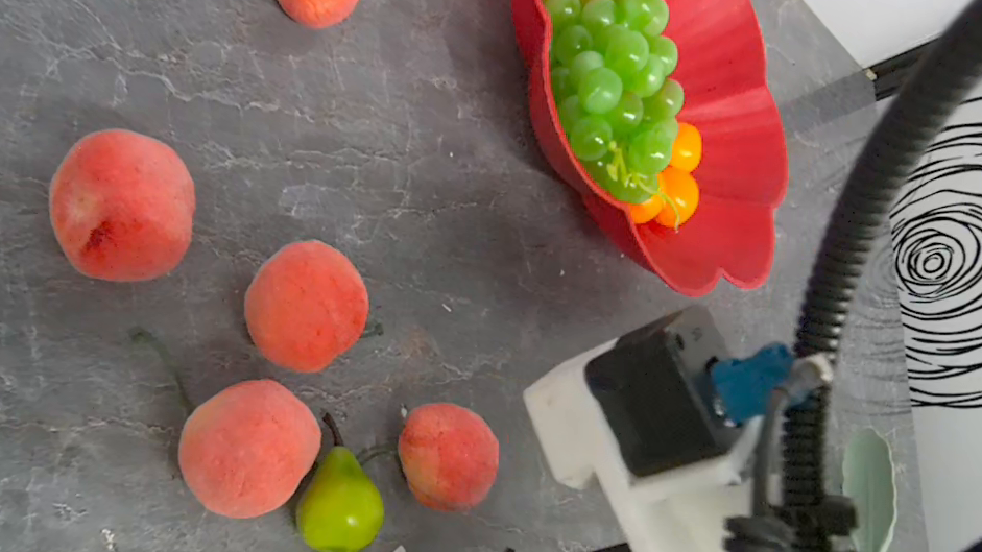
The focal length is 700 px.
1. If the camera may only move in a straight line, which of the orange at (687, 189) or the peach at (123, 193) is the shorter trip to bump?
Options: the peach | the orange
the peach
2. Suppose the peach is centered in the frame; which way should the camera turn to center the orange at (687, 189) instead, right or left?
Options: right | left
right
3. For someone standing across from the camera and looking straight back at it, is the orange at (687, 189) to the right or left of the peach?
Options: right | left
left
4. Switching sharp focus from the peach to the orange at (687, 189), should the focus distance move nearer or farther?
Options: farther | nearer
farther
